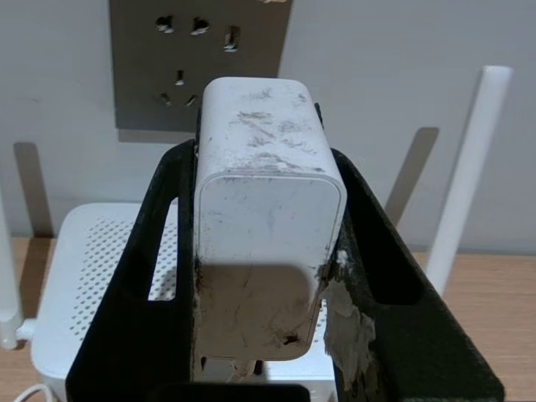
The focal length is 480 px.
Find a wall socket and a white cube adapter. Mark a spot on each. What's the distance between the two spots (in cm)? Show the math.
Wall socket: pixel (198, 50), depth: about 23.9 cm
White cube adapter: pixel (265, 202), depth: about 9.9 cm
Gap in the image plane: about 7.2 cm
Depth gap = 23.9 - 9.9 = 14.0 cm
Straight-line distance = sqrt(gap in the image plane^2 + depth gap^2) = sqrt(7.2^2 + 14.0^2) = 15.7 cm
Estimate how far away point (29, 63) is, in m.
0.25
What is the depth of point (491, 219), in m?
0.35
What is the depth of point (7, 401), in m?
0.26
